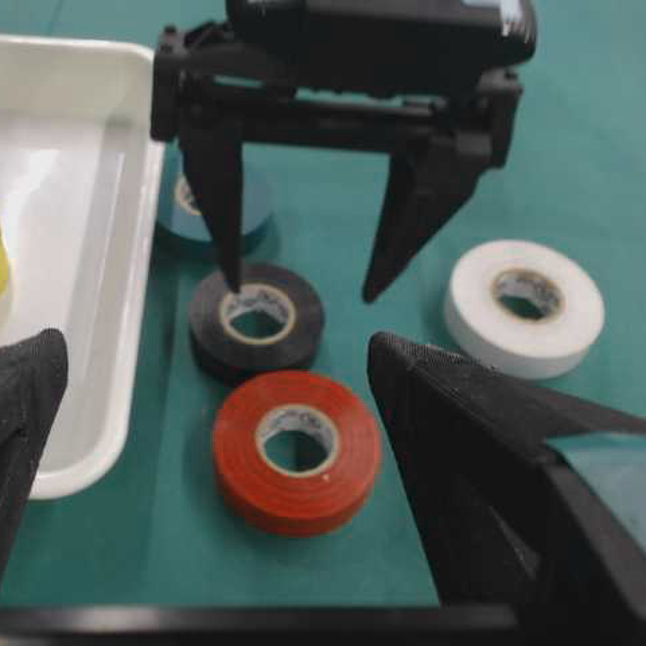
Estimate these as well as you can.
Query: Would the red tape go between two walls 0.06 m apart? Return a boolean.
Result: False
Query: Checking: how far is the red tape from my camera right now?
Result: 0.35 m.
